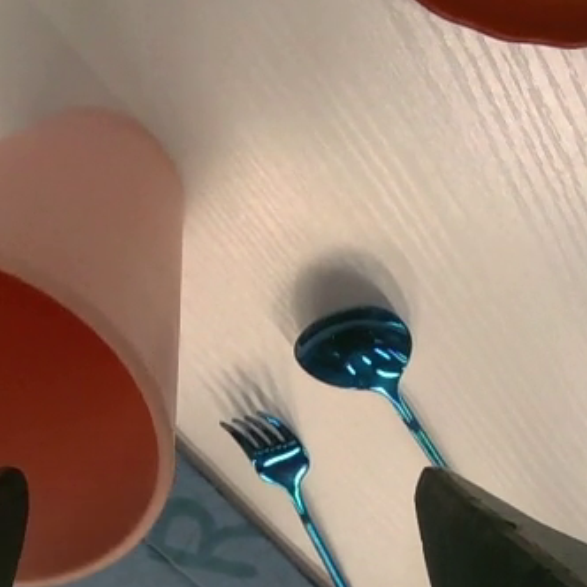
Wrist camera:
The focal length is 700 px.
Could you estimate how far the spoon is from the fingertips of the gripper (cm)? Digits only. 11.1
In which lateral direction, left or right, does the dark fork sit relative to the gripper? right
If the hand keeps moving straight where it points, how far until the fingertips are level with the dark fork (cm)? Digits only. 8.6
